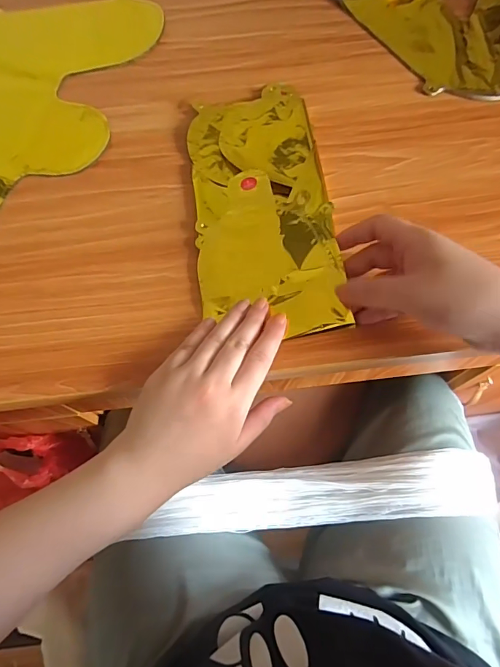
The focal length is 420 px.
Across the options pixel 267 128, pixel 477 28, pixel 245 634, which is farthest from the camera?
pixel 477 28

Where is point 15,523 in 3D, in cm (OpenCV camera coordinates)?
(-16.0, 12.9, 28.9)

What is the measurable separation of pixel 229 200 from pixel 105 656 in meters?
0.483

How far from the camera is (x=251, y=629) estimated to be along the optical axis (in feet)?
1.246

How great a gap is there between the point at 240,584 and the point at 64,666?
0.246 metres

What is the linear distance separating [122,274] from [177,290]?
5.3cm

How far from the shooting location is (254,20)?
19.30 inches

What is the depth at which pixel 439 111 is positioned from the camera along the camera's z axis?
0.433 m

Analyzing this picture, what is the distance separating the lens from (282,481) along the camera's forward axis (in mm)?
519

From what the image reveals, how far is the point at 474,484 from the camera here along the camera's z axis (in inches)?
19.78

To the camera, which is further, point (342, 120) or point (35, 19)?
point (35, 19)

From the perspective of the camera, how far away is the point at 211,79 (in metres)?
0.462

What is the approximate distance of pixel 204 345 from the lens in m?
0.329

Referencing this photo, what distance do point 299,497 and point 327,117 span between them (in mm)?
426

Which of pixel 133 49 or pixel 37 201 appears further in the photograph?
pixel 133 49

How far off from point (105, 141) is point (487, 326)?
38.6 cm

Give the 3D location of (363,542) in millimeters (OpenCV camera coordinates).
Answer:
(134, 248, 502)

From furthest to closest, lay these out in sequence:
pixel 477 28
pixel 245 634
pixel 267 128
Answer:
1. pixel 477 28
2. pixel 267 128
3. pixel 245 634

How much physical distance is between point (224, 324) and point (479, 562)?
1.262 feet

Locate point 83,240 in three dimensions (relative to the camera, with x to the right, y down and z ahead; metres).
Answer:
(-0.152, -0.085, 0.386)

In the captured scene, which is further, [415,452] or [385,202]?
[415,452]

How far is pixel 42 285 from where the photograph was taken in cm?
37.1

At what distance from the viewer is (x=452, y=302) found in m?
0.265
